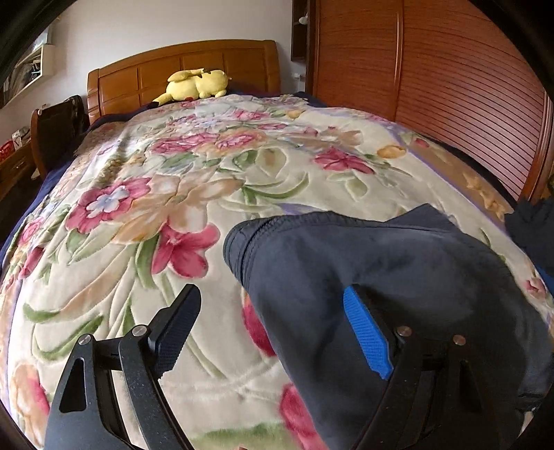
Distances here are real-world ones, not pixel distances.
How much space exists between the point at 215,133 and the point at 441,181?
2.145 feet

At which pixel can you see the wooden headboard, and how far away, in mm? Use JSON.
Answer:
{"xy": [164, 64], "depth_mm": 959}

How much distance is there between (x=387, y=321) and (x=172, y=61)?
1.633 meters

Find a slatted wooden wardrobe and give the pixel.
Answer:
(450, 80)

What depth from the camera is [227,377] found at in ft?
0.465

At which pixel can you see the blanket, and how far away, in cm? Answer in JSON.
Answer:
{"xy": [145, 215], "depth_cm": 29.5}

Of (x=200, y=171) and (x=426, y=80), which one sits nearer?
(x=200, y=171)

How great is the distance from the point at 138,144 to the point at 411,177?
814 millimetres

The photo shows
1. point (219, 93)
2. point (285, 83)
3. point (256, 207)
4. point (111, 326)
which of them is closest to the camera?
point (111, 326)

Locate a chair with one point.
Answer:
[55,127]

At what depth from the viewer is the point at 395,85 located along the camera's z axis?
0.637 meters

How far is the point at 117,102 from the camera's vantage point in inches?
37.01

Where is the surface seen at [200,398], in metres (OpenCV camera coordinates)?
(-0.058, 0.132, 0.125)

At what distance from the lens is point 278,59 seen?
127.5 cm

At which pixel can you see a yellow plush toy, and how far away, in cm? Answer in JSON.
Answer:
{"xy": [197, 84], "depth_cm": 96.0}

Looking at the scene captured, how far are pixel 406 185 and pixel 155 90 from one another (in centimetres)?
148.4

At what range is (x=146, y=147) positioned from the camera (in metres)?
0.561

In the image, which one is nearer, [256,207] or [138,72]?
[256,207]

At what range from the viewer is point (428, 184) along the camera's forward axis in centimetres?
37.0

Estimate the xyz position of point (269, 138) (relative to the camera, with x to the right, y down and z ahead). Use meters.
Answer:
(-0.010, -0.253, 0.549)

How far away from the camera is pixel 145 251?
23.9cm

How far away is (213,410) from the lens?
0.387 feet
